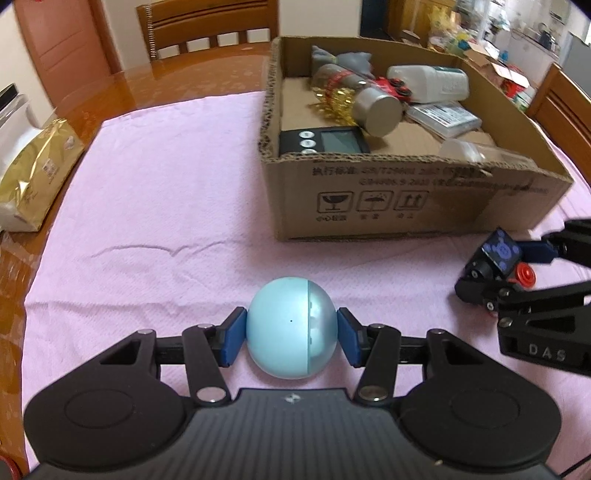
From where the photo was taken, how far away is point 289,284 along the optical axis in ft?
0.48

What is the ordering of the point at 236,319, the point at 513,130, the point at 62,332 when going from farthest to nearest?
the point at 513,130, the point at 62,332, the point at 236,319

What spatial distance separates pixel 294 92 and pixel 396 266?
0.22m

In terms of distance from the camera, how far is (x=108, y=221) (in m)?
0.21

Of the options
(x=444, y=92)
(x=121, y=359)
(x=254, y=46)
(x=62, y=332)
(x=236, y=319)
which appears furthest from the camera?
(x=254, y=46)

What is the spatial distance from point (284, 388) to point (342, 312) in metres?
0.06

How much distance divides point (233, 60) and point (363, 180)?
392 mm

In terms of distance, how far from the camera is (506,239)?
0.15m

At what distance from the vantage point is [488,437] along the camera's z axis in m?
0.04

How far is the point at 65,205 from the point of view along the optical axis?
0.722 ft

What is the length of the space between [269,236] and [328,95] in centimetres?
14.2

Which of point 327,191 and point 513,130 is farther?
point 513,130

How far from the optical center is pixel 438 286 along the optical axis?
0.570ft

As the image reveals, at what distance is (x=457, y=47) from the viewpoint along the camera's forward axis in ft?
6.76

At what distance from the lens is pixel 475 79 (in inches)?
9.38

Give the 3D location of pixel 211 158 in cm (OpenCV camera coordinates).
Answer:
(-7.5, -8.4, 23.9)

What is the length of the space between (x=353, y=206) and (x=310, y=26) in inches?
79.01

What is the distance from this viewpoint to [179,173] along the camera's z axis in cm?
23.0

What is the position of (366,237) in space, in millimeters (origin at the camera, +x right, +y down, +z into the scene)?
(53, -8, 190)

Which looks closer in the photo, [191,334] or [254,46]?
[191,334]

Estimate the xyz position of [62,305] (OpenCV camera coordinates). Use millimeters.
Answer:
(-188, 46, 164)

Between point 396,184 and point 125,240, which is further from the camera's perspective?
point 125,240

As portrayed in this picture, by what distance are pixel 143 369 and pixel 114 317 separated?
4.89 inches
